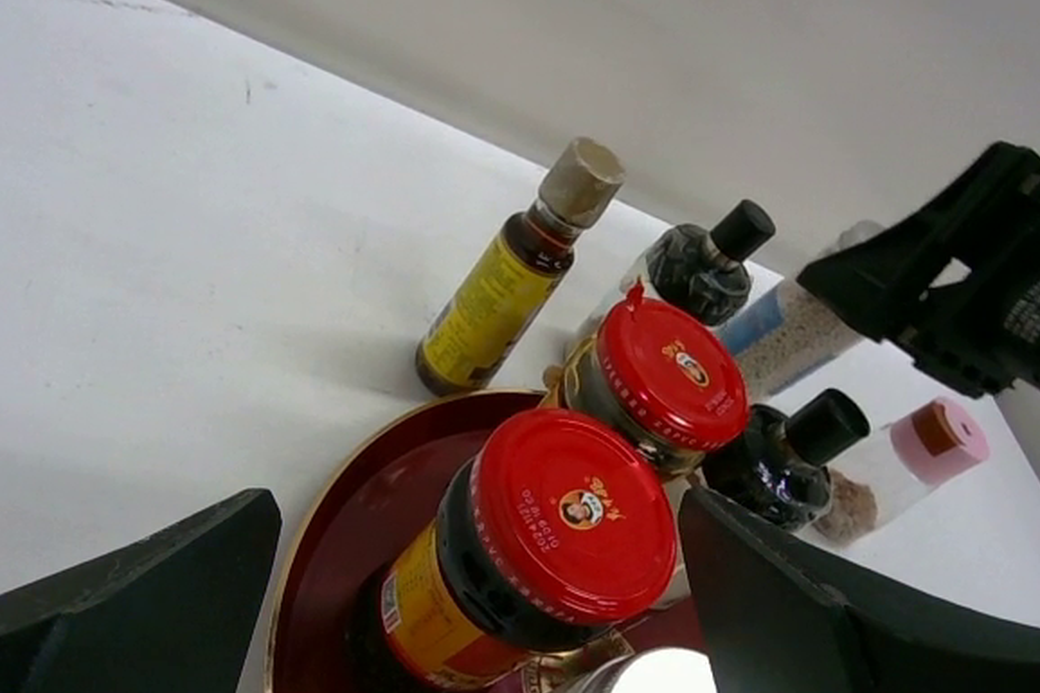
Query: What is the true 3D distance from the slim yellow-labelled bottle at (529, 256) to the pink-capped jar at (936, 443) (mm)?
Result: approx. 283 mm
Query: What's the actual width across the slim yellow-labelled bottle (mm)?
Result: approx. 36 mm
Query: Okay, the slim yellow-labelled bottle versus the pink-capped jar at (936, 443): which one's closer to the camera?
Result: the slim yellow-labelled bottle
